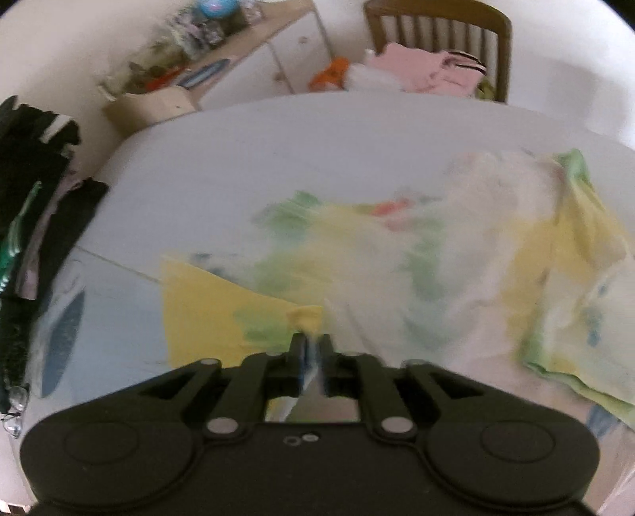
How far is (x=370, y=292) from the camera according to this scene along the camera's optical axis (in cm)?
19.8

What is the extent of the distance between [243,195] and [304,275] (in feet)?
0.410

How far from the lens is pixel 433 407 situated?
0.062 metres

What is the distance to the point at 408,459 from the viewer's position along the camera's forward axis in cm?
4.5

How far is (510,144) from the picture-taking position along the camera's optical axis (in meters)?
0.213

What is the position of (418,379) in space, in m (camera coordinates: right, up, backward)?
(0.030, -0.031, -0.075)

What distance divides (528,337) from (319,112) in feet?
1.052

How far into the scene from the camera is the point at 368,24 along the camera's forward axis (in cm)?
65.6

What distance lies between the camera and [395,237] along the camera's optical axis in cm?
21.1

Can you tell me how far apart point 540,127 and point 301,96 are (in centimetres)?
30.6

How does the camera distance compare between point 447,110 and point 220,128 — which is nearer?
point 447,110

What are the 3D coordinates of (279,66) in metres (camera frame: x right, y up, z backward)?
(-0.079, 0.519, -0.622)

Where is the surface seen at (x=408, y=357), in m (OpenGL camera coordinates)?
(0.060, -0.054, -0.169)

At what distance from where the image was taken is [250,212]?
27.5 centimetres

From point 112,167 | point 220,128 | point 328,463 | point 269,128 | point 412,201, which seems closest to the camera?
point 328,463

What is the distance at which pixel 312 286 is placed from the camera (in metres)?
0.215

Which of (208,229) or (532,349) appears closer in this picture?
(532,349)

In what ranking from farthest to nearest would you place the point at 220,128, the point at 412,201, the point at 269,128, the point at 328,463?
the point at 220,128 → the point at 269,128 → the point at 412,201 → the point at 328,463

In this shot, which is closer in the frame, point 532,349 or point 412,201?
point 532,349

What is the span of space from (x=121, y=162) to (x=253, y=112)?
33.7 centimetres

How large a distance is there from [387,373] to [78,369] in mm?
376

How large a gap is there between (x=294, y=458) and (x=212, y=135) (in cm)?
43.5

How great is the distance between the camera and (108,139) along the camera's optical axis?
565 mm
